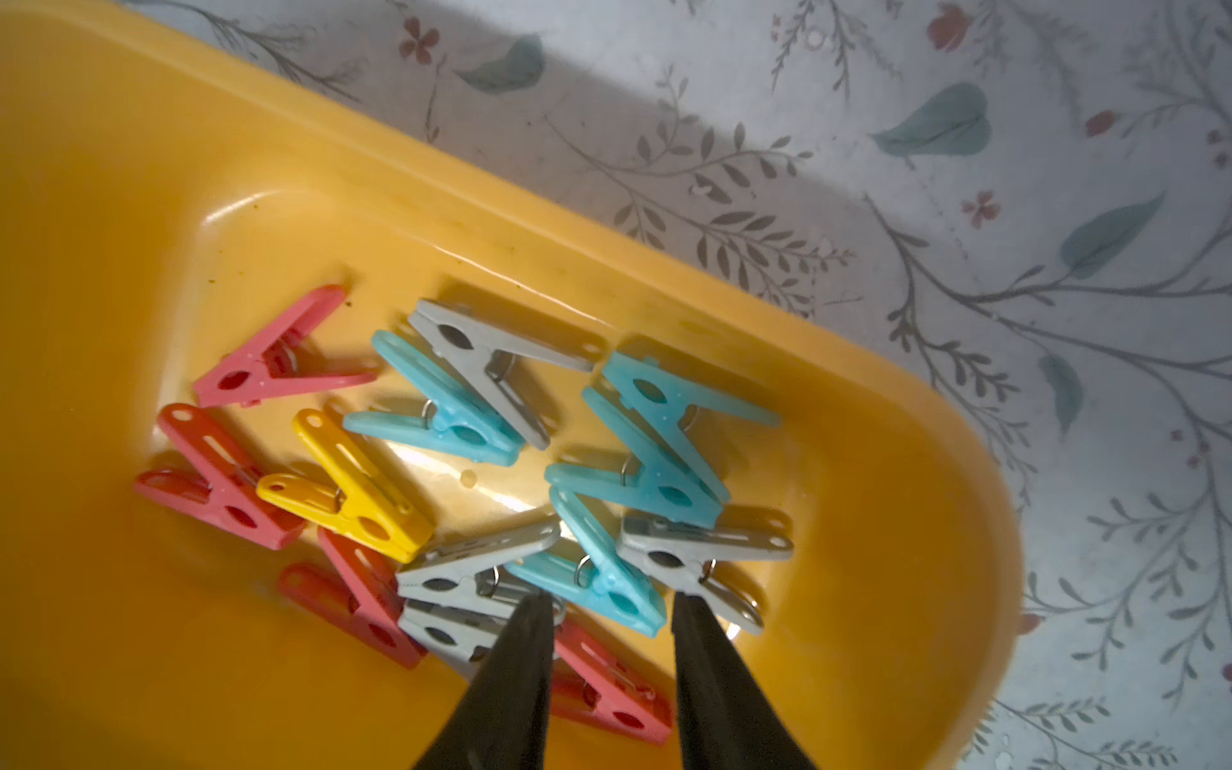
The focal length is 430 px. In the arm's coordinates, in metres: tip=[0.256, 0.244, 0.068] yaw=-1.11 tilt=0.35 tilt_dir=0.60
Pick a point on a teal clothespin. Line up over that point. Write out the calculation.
Teal clothespin: pixel (600, 581)
Going straight down, the gripper lands at: (620, 525)
Gap right in the image ≈ -0.007 m
Gap up in the image ≈ -0.018 m
Image right, in the arm's axes = (cos(yaw), sin(yaw)) = (cos(-1.11), sin(-1.11)) = (0.445, -0.896)
Image up, in the arm's axes = (-sin(yaw), cos(yaw)) = (0.896, 0.445)
Move = gap right × image right + gap up × image up = -0.007 × (0.445, -0.896) + (-0.018) × (0.896, 0.445) = (-0.019, -0.002) m
New position = tip + move = (0.256, 0.244) + (-0.019, -0.002) = (0.237, 0.242) m
Distance to move = √((-0.019)² + (-0.002)²) = 0.019 m
Lined up before moving (within 0.02 m)? 0.019 < 0.02, so yes
